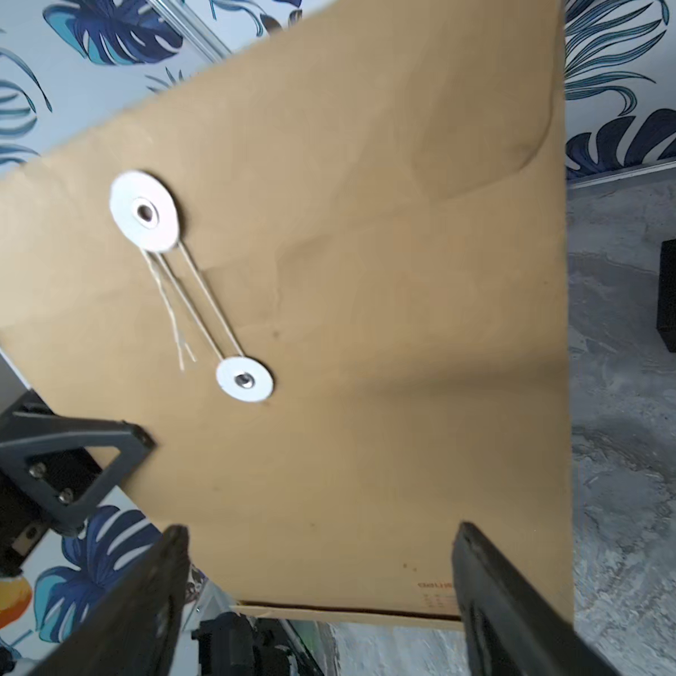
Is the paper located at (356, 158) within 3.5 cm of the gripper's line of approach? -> No
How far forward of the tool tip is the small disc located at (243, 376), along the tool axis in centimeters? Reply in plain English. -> Looks like 6.9 cm.
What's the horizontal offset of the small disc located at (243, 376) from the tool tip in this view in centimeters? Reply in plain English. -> Estimate: 3.4 cm to the left.
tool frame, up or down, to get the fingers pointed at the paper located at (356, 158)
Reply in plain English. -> It's up in the gripper's frame.
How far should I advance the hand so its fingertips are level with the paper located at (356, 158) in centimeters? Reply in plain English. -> Something like 4.9 cm.
